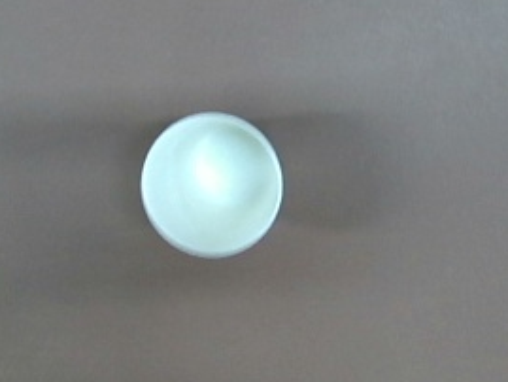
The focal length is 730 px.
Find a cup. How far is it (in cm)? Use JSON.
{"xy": [212, 173], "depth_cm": 41.2}
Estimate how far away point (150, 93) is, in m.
0.467
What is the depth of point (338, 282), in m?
0.472
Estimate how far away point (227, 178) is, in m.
0.414
